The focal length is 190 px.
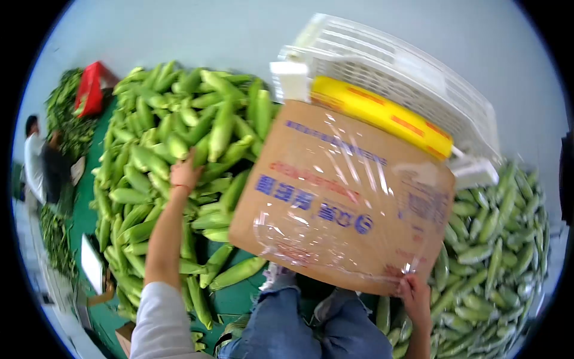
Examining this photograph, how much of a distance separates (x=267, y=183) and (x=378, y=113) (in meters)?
0.311

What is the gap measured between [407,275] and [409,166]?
0.797 feet

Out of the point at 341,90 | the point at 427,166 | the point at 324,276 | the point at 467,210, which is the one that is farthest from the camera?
the point at 467,210

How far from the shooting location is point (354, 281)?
32.2 centimetres

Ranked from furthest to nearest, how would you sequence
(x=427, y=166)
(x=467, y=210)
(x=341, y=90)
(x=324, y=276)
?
(x=467, y=210) → (x=341, y=90) → (x=427, y=166) → (x=324, y=276)

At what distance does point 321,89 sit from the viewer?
41.9cm

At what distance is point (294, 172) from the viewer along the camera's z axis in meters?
0.361

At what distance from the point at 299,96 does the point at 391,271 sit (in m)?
0.434

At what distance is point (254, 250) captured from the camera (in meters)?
0.336

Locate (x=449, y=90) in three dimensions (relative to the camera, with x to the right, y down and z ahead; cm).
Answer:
(32.9, -18.8, 24.8)

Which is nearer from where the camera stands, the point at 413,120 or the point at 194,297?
the point at 413,120

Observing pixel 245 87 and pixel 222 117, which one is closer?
pixel 222 117

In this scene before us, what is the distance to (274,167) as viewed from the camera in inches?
14.12

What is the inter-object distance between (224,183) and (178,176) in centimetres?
14.9

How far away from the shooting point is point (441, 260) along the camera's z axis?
43.5 centimetres

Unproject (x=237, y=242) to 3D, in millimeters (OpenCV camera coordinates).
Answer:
(-109, 123, 336)

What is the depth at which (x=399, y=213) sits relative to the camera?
0.343 meters

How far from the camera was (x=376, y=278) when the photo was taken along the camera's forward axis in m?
0.318

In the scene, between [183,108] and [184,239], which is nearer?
[184,239]

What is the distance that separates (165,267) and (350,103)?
0.528 meters

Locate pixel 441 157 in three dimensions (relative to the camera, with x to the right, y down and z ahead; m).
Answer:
(0.398, -0.060, 0.374)

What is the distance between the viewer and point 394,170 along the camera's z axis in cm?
35.8

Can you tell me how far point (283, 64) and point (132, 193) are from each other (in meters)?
0.628
